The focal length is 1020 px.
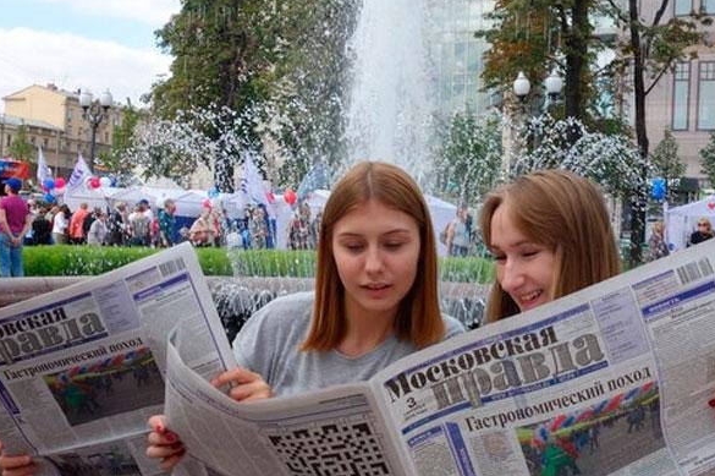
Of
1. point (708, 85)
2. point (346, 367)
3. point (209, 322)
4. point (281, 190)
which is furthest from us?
point (708, 85)

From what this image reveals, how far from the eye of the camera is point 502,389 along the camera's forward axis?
1390 mm

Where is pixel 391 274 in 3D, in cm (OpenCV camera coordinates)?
(7, 7, 200)

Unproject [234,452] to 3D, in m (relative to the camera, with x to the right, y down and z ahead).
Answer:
(-0.18, 0.32, 1.53)

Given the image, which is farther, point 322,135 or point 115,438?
point 322,135

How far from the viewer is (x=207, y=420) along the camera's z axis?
4.97ft

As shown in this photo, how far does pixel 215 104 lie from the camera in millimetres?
28680

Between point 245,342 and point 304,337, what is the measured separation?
0.43 ft

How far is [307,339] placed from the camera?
6.82ft

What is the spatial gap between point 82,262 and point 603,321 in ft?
39.8

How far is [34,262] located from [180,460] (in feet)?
37.7

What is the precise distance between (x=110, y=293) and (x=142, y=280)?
5cm

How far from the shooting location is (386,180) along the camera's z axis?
2.00 meters

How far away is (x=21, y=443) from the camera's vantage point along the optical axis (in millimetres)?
1868

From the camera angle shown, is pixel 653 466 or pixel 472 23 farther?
pixel 472 23

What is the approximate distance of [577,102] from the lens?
68.5 ft

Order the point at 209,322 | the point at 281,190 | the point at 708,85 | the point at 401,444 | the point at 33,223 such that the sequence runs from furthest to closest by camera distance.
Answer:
1. the point at 708,85
2. the point at 281,190
3. the point at 33,223
4. the point at 209,322
5. the point at 401,444

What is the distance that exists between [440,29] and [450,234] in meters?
23.5

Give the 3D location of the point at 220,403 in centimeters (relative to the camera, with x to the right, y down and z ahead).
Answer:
(-19, 23, 145)

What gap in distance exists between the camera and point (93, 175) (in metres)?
26.4

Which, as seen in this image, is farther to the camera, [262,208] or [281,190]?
[281,190]

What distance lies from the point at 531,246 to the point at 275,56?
89.6 ft

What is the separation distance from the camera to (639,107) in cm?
2130
